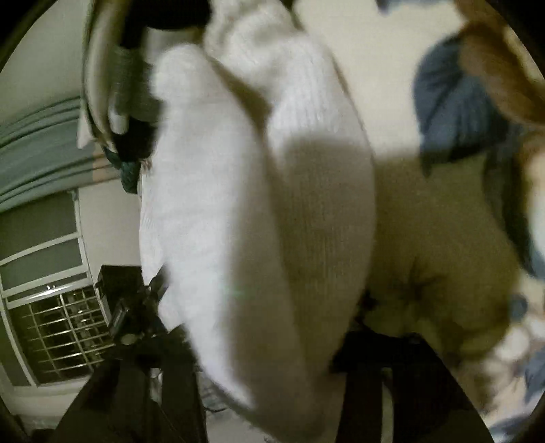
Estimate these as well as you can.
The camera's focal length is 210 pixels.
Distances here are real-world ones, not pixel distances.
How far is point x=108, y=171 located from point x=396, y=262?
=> It's about 148.4 cm.
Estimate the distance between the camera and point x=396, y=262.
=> Roughly 7.2 cm.
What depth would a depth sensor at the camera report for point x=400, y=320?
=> 7.2 cm from the camera.
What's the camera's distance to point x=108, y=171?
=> 99.8 cm or so.
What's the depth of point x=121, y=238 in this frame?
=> Around 106.5 cm.
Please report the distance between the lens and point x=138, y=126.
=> About 15.6 cm.
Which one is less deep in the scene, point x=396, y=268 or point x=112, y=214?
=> That would be point x=396, y=268.
